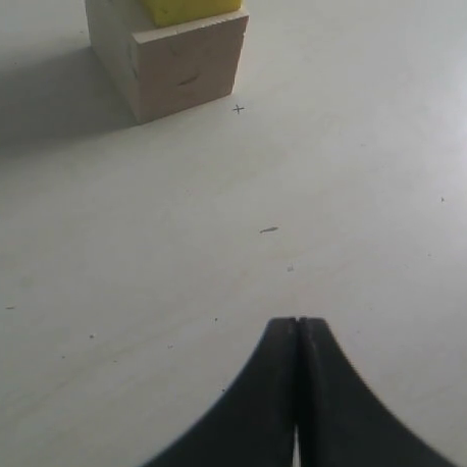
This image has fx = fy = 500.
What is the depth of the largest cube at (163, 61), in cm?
36.6
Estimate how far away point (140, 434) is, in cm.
27.8
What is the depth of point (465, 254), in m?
0.39
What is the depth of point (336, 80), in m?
0.43
